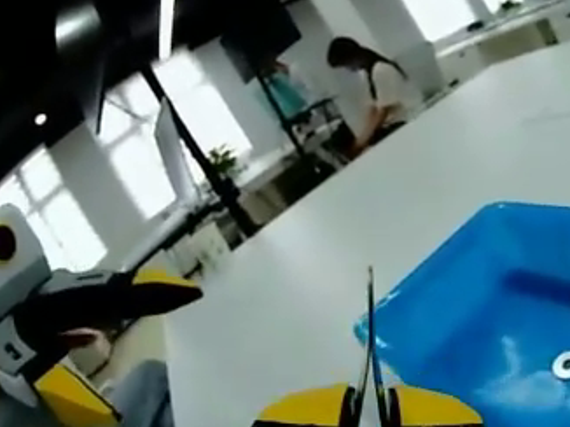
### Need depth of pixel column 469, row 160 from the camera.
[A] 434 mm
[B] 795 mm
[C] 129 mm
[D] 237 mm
[A] 434 mm

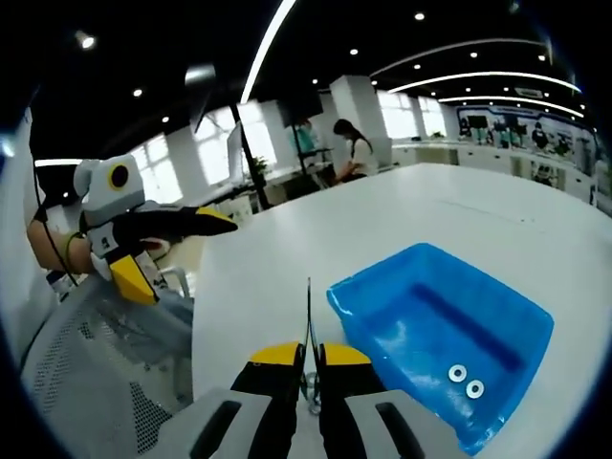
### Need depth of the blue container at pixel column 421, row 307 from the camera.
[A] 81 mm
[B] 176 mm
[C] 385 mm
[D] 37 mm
[B] 176 mm

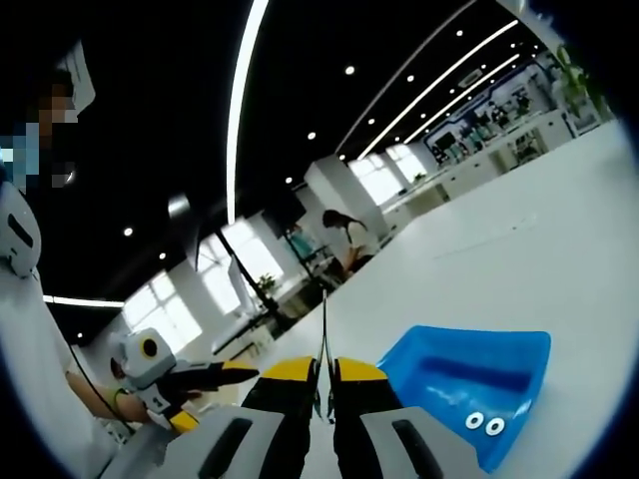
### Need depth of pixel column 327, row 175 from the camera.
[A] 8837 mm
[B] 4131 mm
[B] 4131 mm

